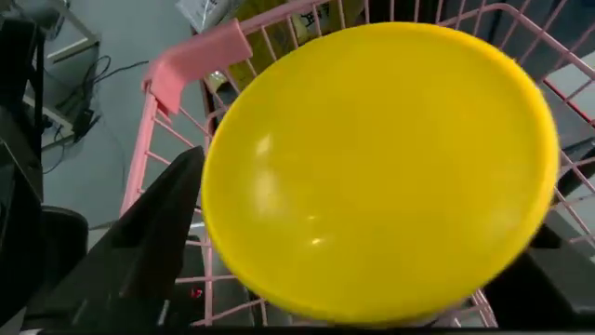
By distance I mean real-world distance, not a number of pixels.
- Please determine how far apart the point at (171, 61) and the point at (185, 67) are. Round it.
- 1 centimeter.
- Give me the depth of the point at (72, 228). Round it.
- 43 centimeters.
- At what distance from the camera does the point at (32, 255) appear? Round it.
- 36 centimeters.
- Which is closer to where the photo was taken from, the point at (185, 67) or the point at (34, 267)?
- The point at (185, 67).
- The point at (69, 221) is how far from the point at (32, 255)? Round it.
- 8 centimeters.
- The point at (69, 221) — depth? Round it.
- 43 centimeters.
